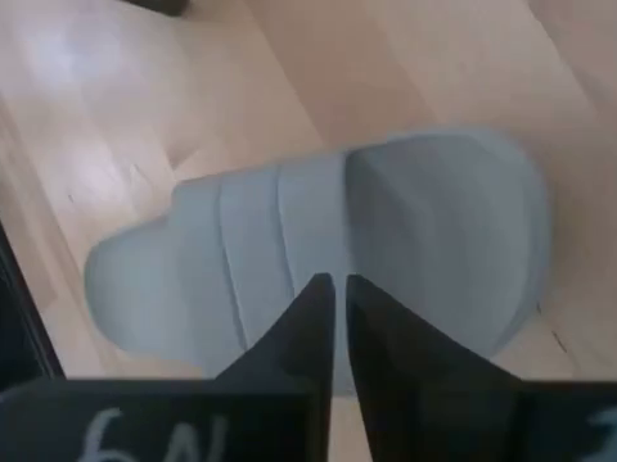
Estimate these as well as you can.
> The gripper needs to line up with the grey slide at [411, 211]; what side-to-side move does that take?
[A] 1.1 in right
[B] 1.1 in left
A
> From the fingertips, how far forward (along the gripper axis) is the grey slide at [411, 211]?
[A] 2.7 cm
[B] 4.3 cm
B
